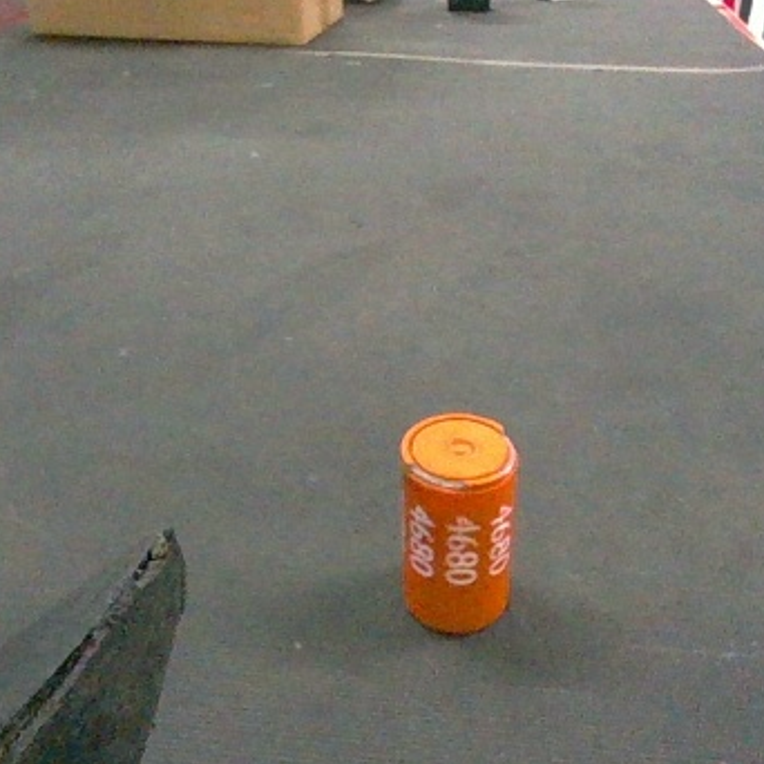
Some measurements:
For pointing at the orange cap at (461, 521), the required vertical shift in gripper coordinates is down.
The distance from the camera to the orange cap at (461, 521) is 33.5 cm.
